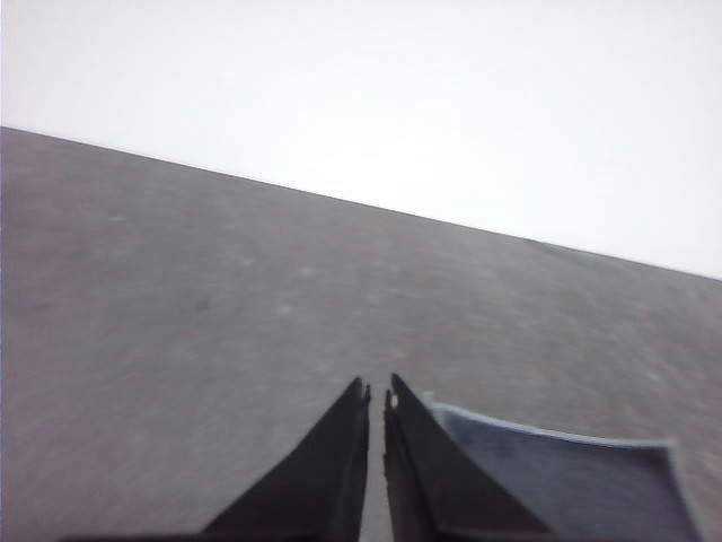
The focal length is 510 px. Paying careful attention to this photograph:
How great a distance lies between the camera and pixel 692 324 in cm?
73.3

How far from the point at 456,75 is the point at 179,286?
0.43 metres

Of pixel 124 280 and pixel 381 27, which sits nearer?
pixel 124 280

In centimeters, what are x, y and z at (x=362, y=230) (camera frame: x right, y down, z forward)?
(-1.8, -5.4, 69.9)

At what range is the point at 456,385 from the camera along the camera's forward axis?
19.45 inches

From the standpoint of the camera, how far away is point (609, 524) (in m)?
0.41

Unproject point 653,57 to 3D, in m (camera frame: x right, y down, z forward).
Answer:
(0.366, -0.280, 0.678)

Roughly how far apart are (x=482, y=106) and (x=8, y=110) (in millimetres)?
613

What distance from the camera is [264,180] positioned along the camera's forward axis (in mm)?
729

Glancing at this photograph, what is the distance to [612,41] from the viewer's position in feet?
2.18

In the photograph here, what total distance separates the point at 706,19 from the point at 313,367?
66.1 cm

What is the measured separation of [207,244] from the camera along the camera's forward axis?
572 mm

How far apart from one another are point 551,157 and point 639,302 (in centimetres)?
24.6

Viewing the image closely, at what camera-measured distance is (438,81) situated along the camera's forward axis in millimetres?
674

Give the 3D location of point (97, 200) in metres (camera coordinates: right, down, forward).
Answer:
(-0.314, -0.079, 0.583)

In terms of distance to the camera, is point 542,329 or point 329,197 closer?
point 542,329

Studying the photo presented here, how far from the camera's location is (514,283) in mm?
692

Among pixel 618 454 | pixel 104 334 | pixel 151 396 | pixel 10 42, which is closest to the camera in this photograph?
pixel 151 396

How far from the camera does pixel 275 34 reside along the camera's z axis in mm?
628

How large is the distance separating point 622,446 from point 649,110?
480mm

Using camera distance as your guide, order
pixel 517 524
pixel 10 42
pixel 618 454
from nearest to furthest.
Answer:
pixel 517 524
pixel 618 454
pixel 10 42

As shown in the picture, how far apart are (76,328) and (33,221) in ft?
0.55

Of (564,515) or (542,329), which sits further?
(542,329)
